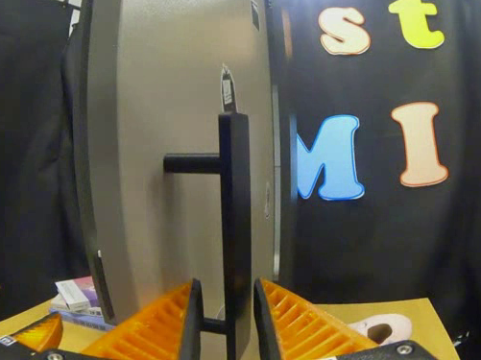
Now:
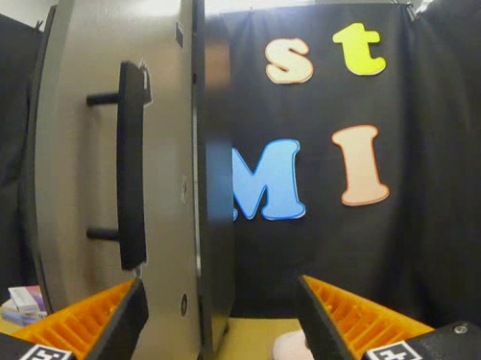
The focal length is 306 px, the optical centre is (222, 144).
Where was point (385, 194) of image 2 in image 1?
[444, 176]
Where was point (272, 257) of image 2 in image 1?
[327, 239]
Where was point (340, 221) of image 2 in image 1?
[398, 203]
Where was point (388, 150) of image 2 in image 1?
[447, 129]
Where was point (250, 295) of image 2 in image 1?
[307, 279]
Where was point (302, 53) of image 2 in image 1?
[358, 23]
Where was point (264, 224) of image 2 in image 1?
[321, 204]
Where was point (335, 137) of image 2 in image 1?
[395, 114]
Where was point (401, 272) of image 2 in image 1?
[452, 258]
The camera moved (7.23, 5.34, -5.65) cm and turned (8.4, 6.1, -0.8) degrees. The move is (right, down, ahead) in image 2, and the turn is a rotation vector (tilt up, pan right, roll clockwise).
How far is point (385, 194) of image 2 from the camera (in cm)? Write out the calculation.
Same point in image 1: (444, 176)
Lens distortion: too large to triangulate
Estimated depth ≈ 80.8 cm
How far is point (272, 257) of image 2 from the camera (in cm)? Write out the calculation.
Same point in image 1: (327, 239)
Lens distortion: too large to triangulate
Estimated depth ≈ 83.5 cm
